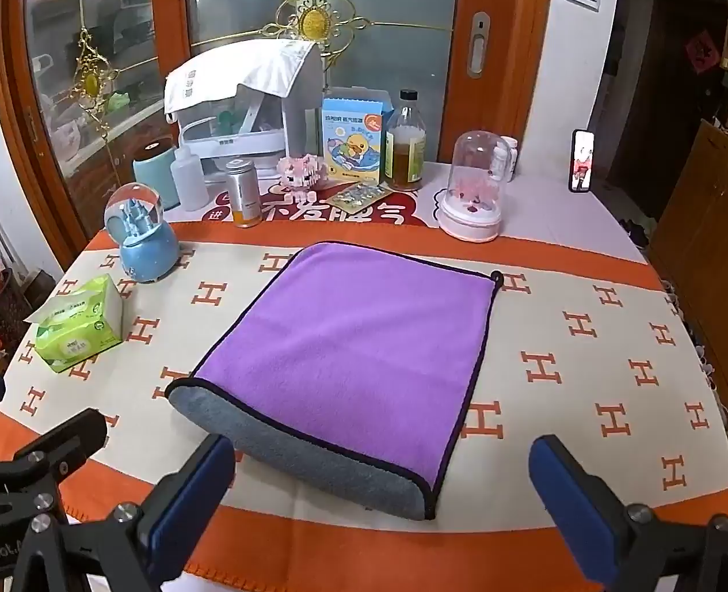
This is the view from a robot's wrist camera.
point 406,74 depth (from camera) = 69.3 centimetres.
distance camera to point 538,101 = 65.0 centimetres.
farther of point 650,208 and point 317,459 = Point 650,208.
